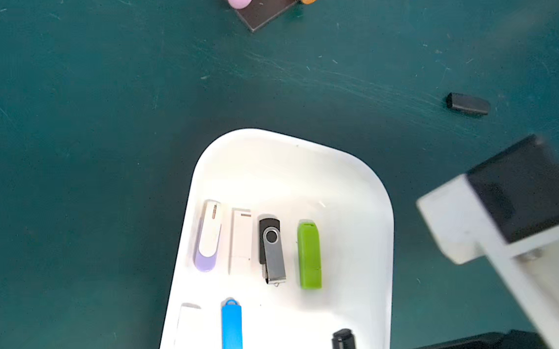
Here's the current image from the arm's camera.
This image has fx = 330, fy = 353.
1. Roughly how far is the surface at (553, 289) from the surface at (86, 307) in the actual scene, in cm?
Estimated: 27.4cm.
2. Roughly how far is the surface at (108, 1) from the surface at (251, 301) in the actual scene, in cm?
Estimated: 29.8cm.
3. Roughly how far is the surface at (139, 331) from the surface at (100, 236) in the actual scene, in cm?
Estimated: 8.0cm.
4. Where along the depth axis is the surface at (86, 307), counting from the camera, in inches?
About 9.2in from the camera.
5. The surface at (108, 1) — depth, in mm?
310mm, roughly.
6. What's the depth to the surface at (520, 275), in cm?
The camera is 12.4cm from the surface at (520, 275).
